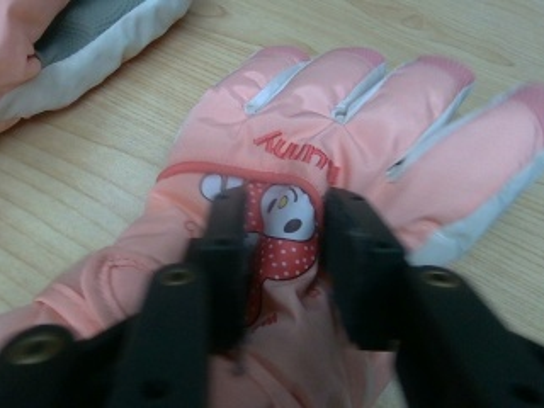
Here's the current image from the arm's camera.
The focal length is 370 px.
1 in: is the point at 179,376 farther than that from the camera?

yep

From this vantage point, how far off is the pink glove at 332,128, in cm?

roughly 12.7 cm

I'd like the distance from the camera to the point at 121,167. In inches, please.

roughly 5.3 in

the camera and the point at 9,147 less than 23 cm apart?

yep

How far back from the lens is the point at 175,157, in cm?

roughly 12.3 cm

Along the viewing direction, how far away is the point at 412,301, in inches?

roughly 2.6 in

